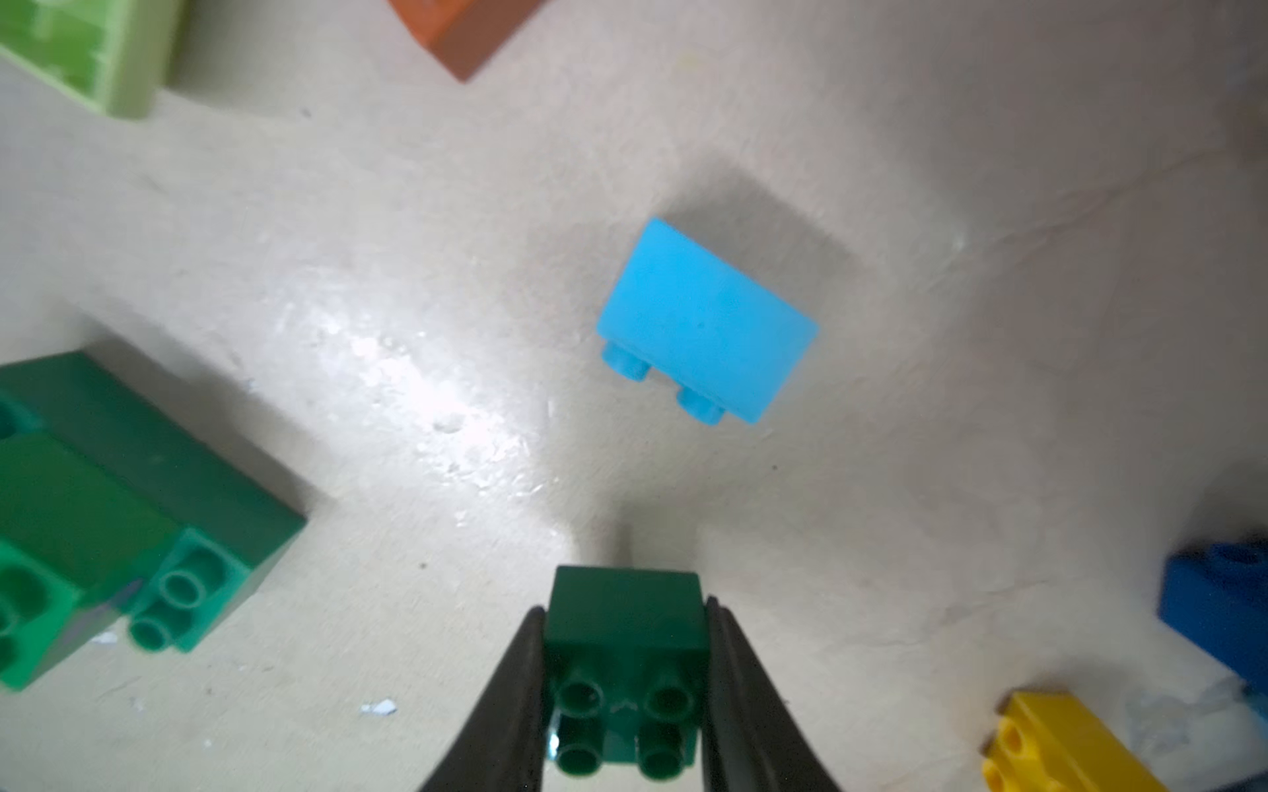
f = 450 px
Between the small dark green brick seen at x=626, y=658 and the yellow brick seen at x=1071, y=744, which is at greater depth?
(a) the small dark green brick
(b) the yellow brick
(b) the yellow brick
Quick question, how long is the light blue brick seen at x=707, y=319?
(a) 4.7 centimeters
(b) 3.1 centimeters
(b) 3.1 centimeters
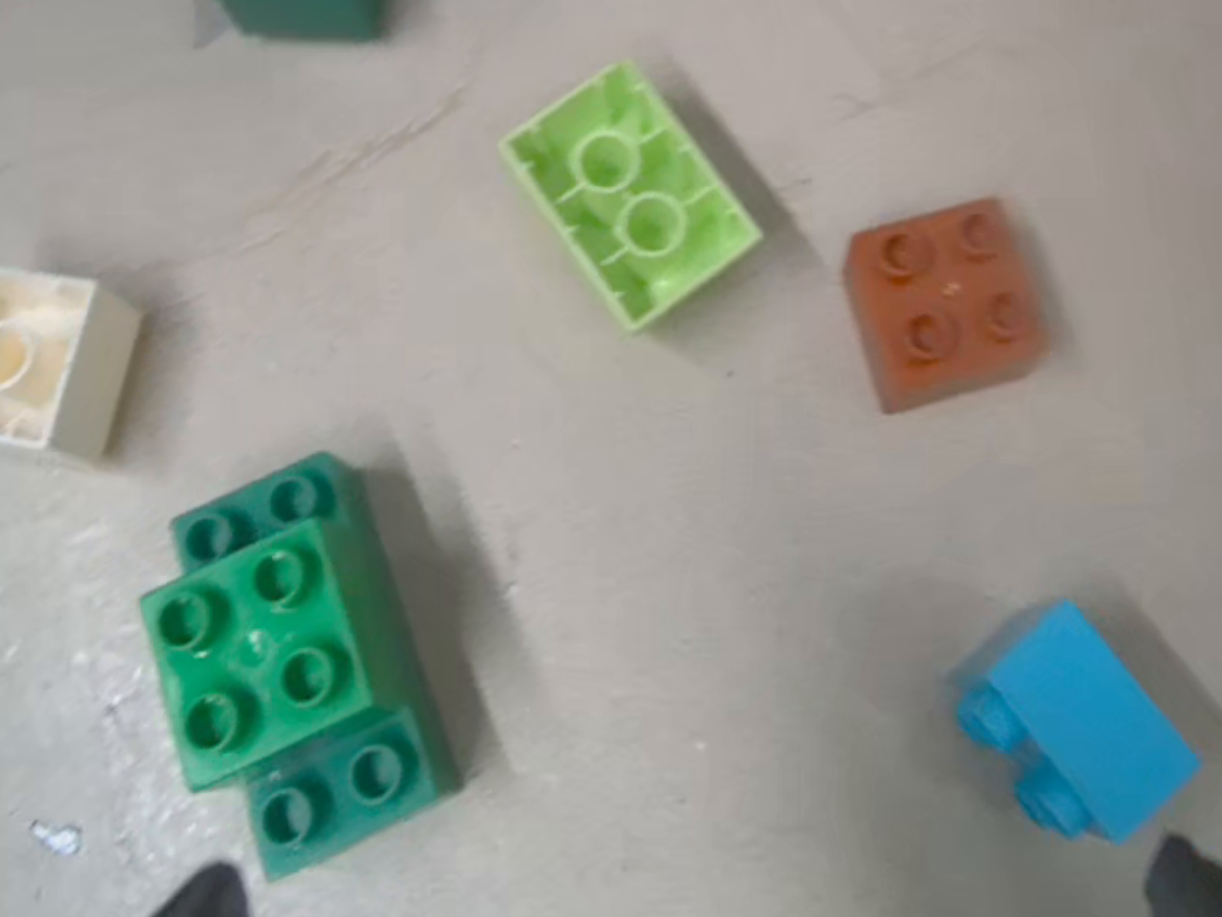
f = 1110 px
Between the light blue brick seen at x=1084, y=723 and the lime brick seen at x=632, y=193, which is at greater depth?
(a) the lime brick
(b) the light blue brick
(a) the lime brick
